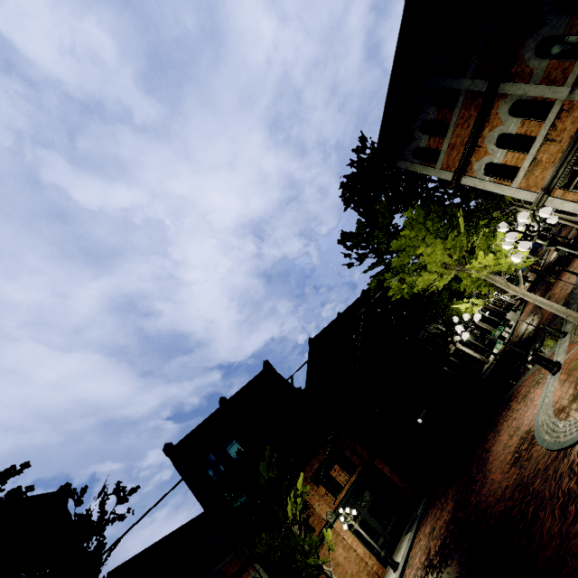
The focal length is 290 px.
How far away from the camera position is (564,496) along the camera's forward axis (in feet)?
20.7

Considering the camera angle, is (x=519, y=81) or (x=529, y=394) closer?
(x=519, y=81)

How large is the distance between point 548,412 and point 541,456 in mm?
1762

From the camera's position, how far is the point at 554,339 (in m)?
13.5

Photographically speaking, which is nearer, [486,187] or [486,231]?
[486,187]

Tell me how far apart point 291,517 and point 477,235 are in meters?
20.4

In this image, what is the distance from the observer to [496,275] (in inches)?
446

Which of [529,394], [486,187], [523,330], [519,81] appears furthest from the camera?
[523,330]

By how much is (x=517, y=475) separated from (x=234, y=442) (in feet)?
61.2

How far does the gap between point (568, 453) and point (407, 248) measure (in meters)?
8.32

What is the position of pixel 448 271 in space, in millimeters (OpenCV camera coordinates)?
(6886, -761, 12484)

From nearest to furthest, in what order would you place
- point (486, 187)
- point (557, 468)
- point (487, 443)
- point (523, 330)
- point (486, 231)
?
point (557, 468), point (486, 187), point (487, 443), point (486, 231), point (523, 330)

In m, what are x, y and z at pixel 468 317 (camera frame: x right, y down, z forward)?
(7.24, 1.15, 11.67)

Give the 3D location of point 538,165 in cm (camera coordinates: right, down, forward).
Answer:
(849, -419, 982)

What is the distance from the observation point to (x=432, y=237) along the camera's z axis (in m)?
12.0

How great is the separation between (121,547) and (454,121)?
114m

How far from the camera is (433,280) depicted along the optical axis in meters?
13.0

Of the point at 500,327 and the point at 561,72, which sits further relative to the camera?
the point at 500,327

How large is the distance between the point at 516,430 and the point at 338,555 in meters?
13.6

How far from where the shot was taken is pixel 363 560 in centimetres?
1734

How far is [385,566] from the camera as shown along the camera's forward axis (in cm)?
1712

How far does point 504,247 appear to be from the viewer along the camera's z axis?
297 inches

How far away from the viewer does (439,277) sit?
42.6ft
